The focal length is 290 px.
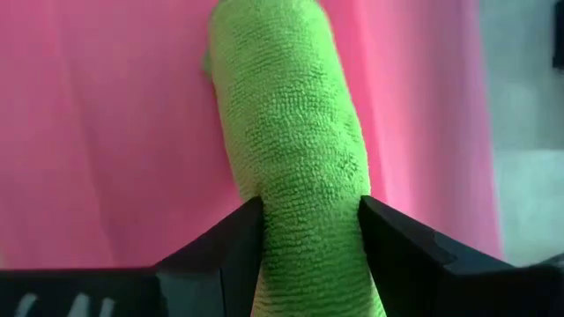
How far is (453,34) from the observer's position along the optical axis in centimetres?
22.4

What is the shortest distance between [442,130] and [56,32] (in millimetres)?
245

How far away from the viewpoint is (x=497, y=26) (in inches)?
9.79

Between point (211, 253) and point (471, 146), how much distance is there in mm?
247

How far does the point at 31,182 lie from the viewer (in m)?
0.118

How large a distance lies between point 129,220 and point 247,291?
8.3 cm

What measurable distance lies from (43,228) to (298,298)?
11.2cm

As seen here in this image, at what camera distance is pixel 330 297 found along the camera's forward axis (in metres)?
0.087

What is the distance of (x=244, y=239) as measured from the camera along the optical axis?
75 millimetres

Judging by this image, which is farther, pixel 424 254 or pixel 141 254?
pixel 141 254

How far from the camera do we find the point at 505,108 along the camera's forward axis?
0.254 metres

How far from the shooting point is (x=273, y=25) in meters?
0.112

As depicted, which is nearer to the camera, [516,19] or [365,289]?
[365,289]

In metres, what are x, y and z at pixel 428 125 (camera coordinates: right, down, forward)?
(0.111, -0.026, 0.214)

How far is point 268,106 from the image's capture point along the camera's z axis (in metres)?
0.104

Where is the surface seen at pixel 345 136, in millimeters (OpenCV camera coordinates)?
(24, -9, 105)

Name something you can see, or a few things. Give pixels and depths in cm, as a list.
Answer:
- rolled lime green towel [291, 151]: 9.9 cm

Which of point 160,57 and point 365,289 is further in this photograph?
point 160,57
